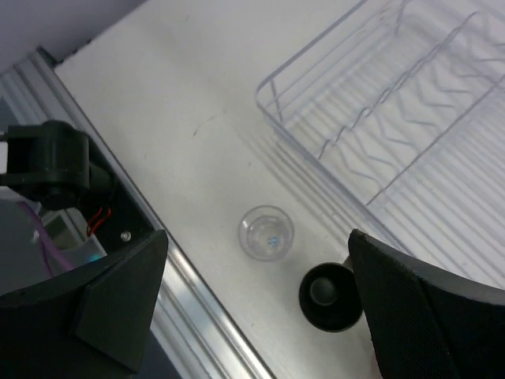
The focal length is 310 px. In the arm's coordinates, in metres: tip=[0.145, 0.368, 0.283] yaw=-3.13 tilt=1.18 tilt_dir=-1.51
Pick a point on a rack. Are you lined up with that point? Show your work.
Rack: pixel (390, 106)
Where the gripper would land if it went straight down: (280, 268)
Gap right in the picture ≈ 0.162 m
Gap up in the picture ≈ 0.225 m
Picture right, in the arm's axes = (cos(yaw), sin(yaw)) = (cos(-3.13), sin(-3.13)) = (-1.000, -0.012)
Picture up, in the arm's axes = (-sin(yaw), cos(yaw)) = (0.012, -1.000)
Move = gap right × picture right + gap up × picture up = 0.162 × (-1.000, -0.012) + 0.225 × (0.012, -1.000) = (-0.159, -0.227) m
New position = tip + move = (0.145, 0.368) + (-0.159, -0.227) = (-0.014, 0.141) m
Length of the move = √((-0.159)² + (-0.227)²) = 0.277 m
Lined up (within 0.02 m)? 0.277 ≥ 0.02, so no
